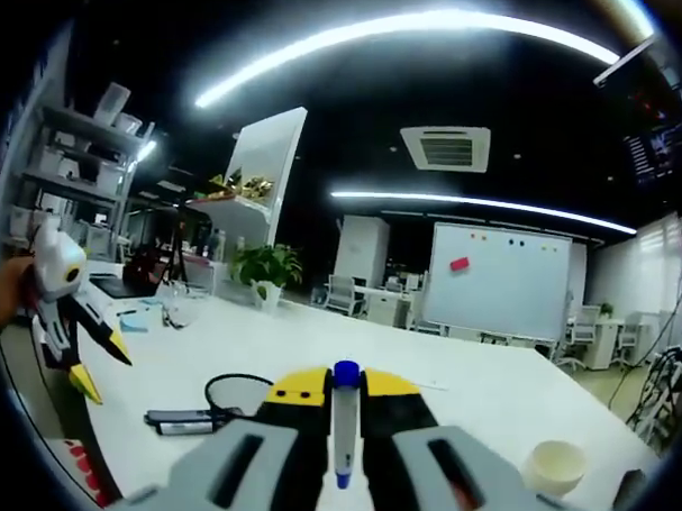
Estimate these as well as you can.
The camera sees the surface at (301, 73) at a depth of 1.8 meters.
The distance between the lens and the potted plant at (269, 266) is 1.0 meters.
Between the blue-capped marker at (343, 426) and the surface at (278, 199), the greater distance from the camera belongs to the surface at (278, 199).
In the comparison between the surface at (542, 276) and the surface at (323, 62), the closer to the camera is the surface at (542, 276).
